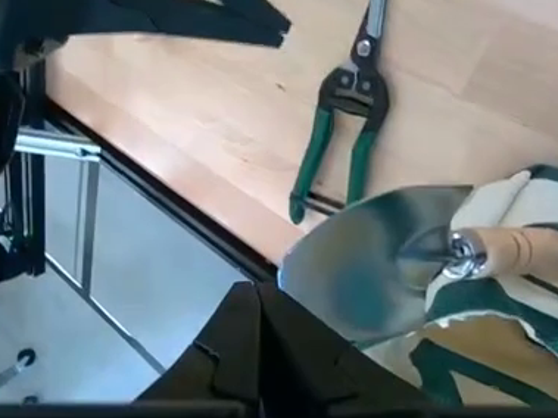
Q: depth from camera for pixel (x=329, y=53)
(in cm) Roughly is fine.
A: 32
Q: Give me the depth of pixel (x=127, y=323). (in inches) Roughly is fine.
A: 87
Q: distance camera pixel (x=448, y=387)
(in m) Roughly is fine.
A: 0.22
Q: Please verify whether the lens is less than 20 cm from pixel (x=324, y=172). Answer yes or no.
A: No
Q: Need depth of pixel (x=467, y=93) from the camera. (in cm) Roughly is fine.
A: 29
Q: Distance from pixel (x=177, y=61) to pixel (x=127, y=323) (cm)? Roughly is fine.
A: 205
